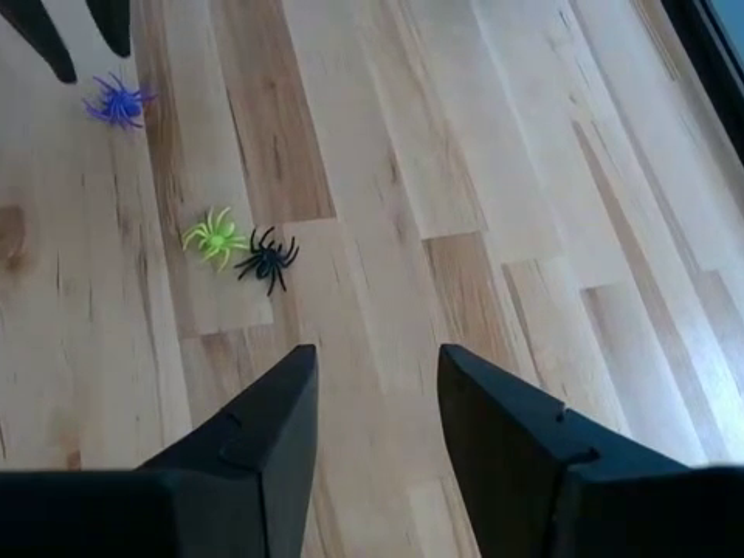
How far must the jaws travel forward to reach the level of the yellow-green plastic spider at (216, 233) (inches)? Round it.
That'd be 6 in.
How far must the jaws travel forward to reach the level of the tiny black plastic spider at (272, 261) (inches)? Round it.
That'd be 5 in.
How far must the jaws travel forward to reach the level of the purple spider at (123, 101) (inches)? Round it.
That'd be 7 in.
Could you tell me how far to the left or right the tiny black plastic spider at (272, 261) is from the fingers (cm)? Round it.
Just about 4 cm left.
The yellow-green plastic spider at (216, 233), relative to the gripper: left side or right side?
I'd say left.
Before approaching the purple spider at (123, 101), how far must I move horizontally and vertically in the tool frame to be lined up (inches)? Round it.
You'd move 5 in left and 2 in up.
